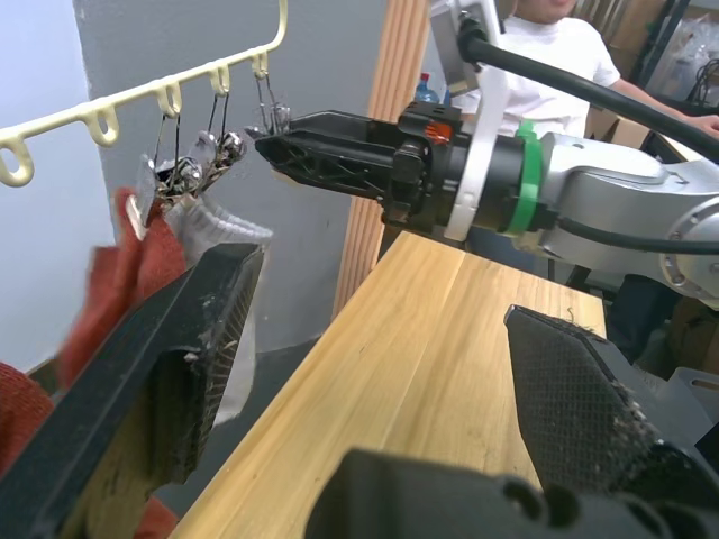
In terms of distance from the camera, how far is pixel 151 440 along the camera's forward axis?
6.2 centimetres

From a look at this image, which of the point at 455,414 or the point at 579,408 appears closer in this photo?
the point at 579,408

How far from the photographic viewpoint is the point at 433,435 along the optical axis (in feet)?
1.155

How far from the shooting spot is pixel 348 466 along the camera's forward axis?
4.8 cm

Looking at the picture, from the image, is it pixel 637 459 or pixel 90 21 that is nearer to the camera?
pixel 637 459

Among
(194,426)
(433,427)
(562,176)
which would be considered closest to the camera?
(194,426)

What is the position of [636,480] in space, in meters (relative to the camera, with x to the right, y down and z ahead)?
(0.039, 0.029, 0.061)

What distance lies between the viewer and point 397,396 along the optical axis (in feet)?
1.266

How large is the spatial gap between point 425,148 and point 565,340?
14.1cm

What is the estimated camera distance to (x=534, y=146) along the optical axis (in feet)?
0.683

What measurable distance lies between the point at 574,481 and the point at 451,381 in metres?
0.332

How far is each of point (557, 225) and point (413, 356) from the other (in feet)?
0.789

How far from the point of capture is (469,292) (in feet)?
1.630

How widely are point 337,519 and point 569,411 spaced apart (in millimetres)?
49

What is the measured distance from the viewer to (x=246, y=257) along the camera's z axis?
8.3 centimetres

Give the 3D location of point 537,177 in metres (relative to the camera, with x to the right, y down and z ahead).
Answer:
(0.082, -0.042, 0.203)

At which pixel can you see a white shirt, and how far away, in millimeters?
(563, 45), 999 millimeters

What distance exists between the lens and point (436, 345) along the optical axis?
0.433 m
